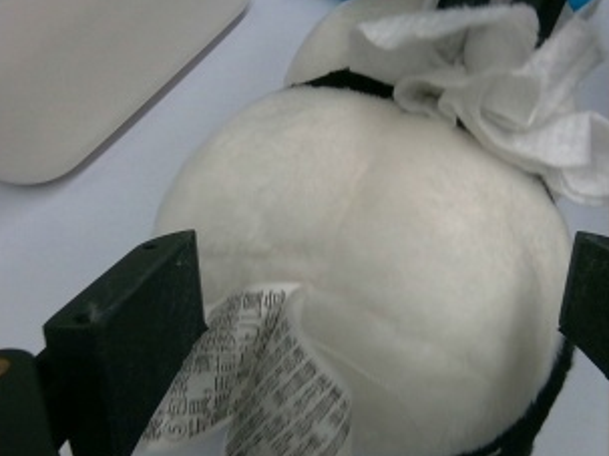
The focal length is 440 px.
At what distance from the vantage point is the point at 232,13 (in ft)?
1.121

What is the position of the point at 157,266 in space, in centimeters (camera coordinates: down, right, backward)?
(0.7, -2.5, -7.8)

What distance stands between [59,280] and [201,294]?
18.0 centimetres

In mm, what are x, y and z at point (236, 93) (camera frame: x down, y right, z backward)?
(-96, -48, -314)

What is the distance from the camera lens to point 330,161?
0.321 ft

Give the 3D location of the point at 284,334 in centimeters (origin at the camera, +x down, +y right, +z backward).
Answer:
(2.0, -0.4, -8.3)

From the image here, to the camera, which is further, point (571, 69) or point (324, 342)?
point (571, 69)

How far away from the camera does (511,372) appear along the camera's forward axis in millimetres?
87

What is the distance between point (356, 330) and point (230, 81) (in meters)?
0.275

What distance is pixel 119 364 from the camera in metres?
0.068

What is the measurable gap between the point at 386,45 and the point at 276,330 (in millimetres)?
81

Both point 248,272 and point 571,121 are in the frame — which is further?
point 571,121

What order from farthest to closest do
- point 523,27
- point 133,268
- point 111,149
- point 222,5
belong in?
point 222,5 → point 111,149 → point 523,27 → point 133,268

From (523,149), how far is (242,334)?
0.084 meters

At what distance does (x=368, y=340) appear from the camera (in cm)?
8.4

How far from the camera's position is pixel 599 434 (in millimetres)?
185

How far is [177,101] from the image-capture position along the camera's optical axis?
1.022ft

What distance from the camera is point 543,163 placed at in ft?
0.367

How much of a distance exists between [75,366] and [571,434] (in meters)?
0.208

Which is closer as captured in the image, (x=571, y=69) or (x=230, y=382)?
(x=230, y=382)

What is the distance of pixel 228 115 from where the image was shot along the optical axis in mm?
302

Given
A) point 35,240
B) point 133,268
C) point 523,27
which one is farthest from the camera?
point 35,240

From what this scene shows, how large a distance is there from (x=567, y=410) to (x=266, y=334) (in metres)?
0.178
